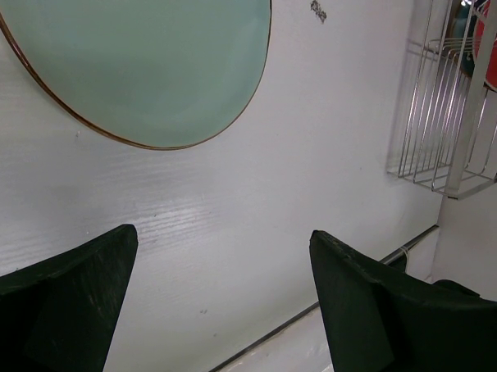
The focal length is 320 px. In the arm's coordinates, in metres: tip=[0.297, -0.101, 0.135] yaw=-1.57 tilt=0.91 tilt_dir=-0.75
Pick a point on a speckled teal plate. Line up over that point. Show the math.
Speckled teal plate: pixel (157, 72)
Going straight down, the gripper lands at: (117, 187)
Offset right in the picture ≈ 0.035 m
Offset up in the picture ≈ 0.083 m
Picture right, in the arm's axes = (cos(yaw), sin(yaw)) = (cos(-1.57), sin(-1.57)) = (0.001, -1.000)
Picture up, in the arm's axes = (-sin(yaw), cos(yaw)) = (1.000, 0.001)
Move = offset right × picture right + offset up × picture up = 0.035 × (0.001, -1.000) + 0.083 × (1.000, 0.001) = (0.083, -0.035) m
Goal = tip + move = (0.297, -0.101) + (0.083, -0.035) = (0.380, -0.136) m
Length of the move = √(0.083² + (-0.035)²) = 0.090 m
Already lined up (within 0.02 m)? 0.090 ≥ 0.02, so no
